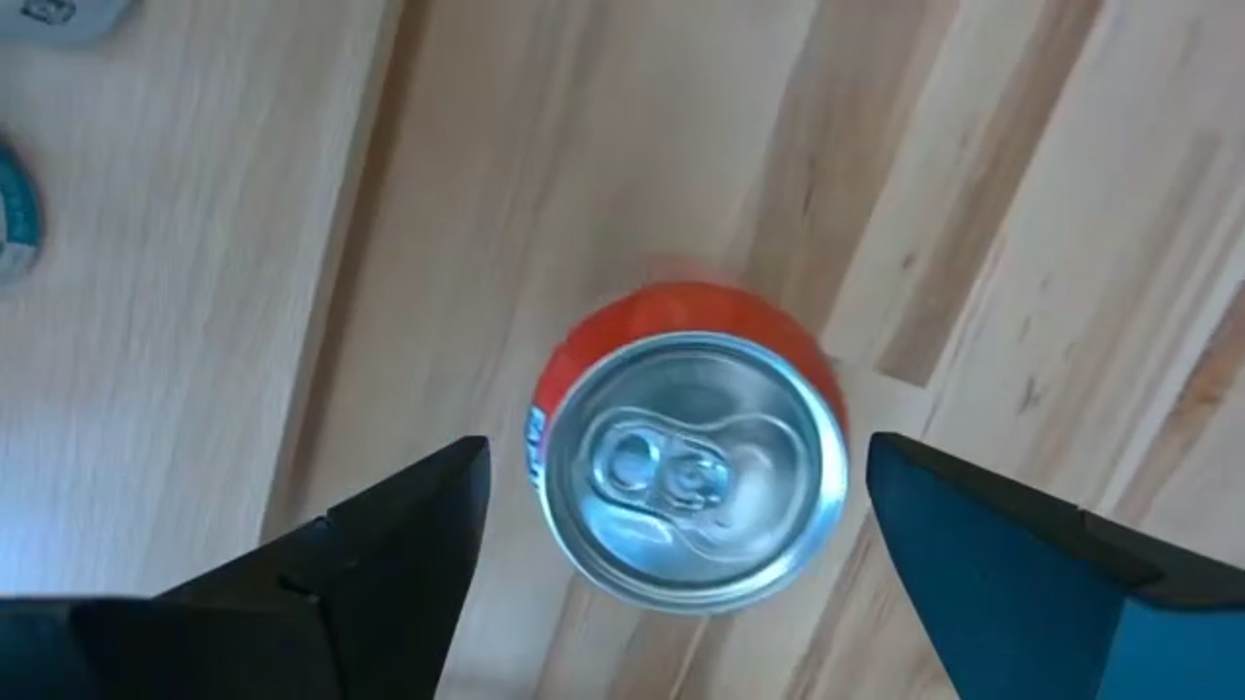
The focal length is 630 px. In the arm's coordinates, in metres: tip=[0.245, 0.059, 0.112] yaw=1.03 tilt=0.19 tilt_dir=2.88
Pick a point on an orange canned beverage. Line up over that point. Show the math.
Orange canned beverage: at (693, 467)
Spot straight below the gripper: (684, 462)
Offset right in the picture ~ 0.002 m
Offset up in the picture ~ -0.001 m
Picture right, in the arm's axes = (cos(yaw), sin(yaw)) = (cos(1.03), sin(1.03)) = (0.515, 0.857)
Picture up, in the arm's axes = (-sin(yaw), cos(yaw)) = (-0.857, 0.515)
Move = offset right * picture right + offset up * picture up = 0.002 * (0.515, 0.857) + (-0.001) * (-0.857, 0.515) = (0.002, 0.001) m
Goal = tip + move = (0.245, 0.059) + (0.002, 0.001) = (0.247, 0.060) m
Distance to move = sqrt(0.002**2 + 0.001**2) = 0.002 m
Lined up to begin with (within 0.02 m)? 0.002 < 0.02, so yes
